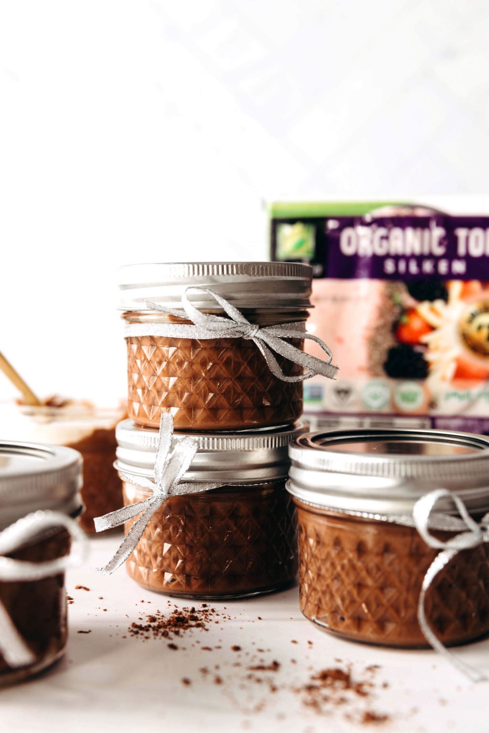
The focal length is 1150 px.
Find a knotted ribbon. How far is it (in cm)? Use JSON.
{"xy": [239, 330], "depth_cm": 41.0}
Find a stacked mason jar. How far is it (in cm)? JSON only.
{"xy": [212, 424], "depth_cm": 41.9}
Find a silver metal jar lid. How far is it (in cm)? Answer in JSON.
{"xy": [220, 281], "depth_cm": 41.3}
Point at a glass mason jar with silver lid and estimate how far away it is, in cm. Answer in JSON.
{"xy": [217, 343], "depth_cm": 41.3}
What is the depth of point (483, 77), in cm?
53.7
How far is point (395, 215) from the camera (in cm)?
52.3
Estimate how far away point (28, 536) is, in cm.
34.6
